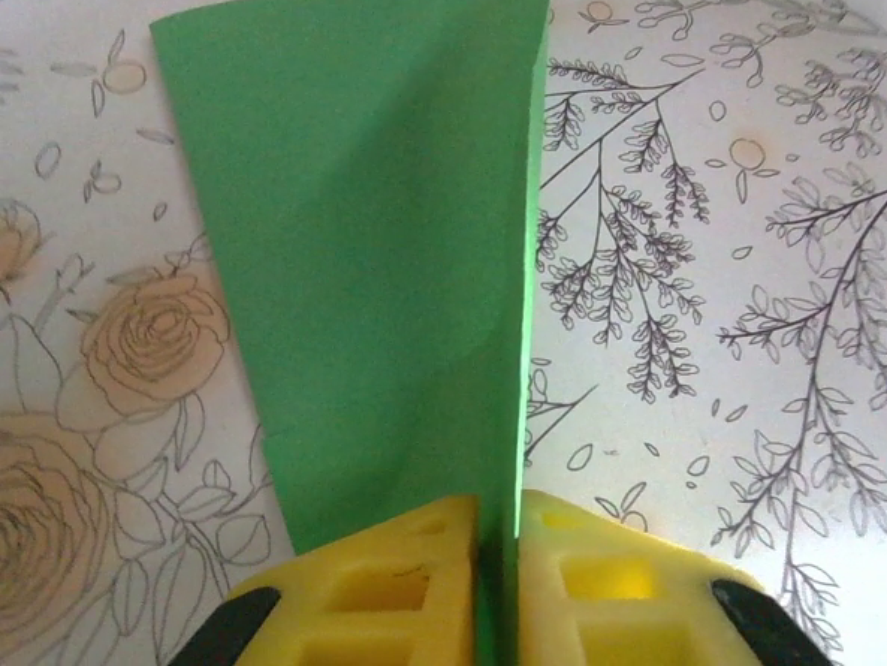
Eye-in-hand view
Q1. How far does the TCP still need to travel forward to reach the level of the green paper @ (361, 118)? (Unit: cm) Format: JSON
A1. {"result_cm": 6.7}

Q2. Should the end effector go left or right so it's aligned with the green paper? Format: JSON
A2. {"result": "left"}

